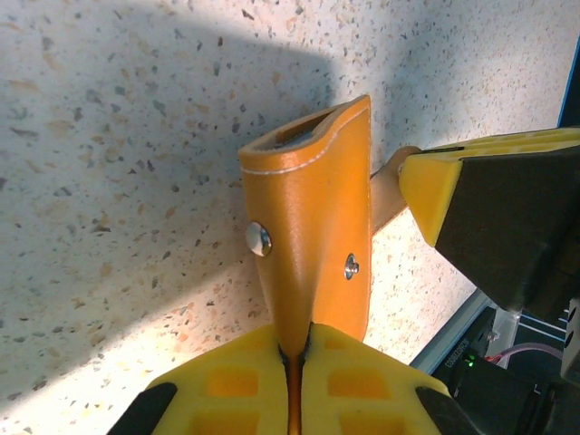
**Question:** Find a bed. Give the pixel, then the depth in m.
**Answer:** The camera can't see the bed from here.

**Question:** So is point 270,288 further from the camera than 0.04 m, would you say?
**Answer:** yes

**Question:** I need the actual distance from point 61,256 to the card holder at 317,227, not the on-screen one. Answer in m.
**Answer:** 0.059 m

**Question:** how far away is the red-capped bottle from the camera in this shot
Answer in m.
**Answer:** I'd need a view that shows the red-capped bottle, and this one doesn't.

